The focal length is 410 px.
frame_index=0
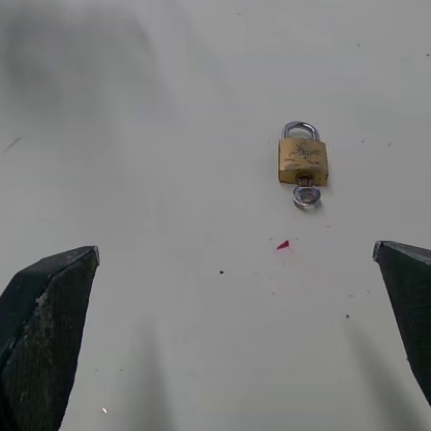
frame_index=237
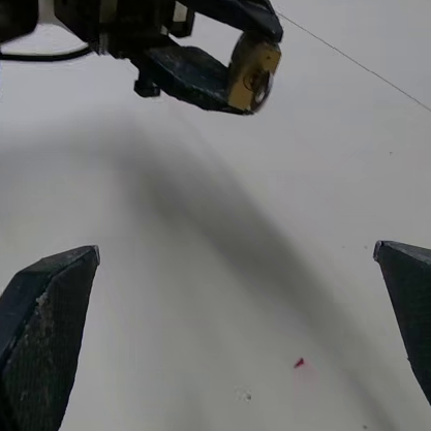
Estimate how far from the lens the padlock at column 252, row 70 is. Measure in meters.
Its depth is about 0.139 metres.
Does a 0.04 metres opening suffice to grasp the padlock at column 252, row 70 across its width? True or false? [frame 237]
True
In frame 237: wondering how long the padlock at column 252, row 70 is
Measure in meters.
Around 0.025 metres, longest side.
